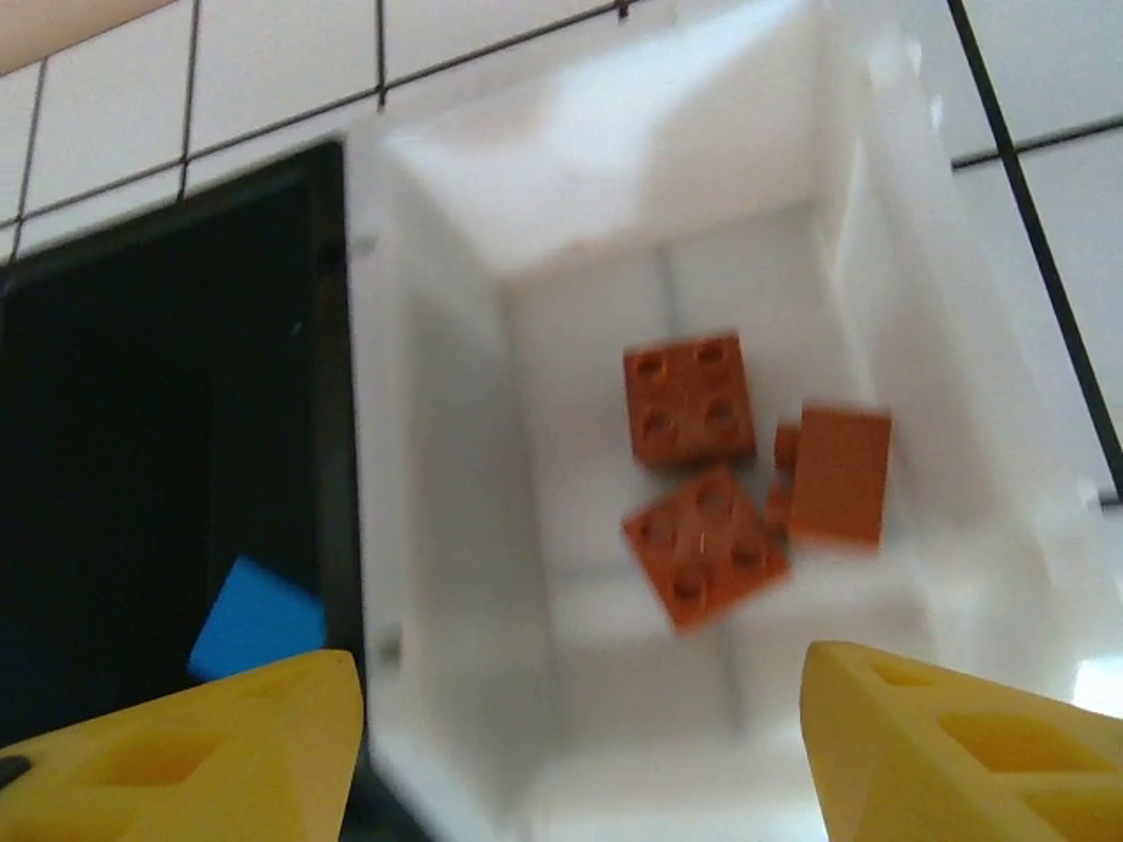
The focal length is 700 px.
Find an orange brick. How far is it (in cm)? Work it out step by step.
Position in the image: (839, 451)
Endpoints: (825, 541), (836, 409)
Size in pixels = √((836 - 825)² + (541 - 409)²) = 132 px
True size ≈ 3.1 cm
Distance from the camera = focal length × true size / size in pixels = 700 × 3.1 / 132 = 16.4 cm
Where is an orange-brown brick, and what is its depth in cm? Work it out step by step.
Position in the image: (699, 542)
Endpoints: (673, 493), (737, 602)
Size in pixels = √((737 - 673)² + (602 - 493)²) = 126 px
True size ≈ 3.0 cm
Distance from the camera = focal length × true size / size in pixels = 700 × 3.0 / 126 = 16.7 cm
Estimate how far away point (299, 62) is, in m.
0.297
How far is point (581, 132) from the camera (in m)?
0.165
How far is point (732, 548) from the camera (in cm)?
16.8
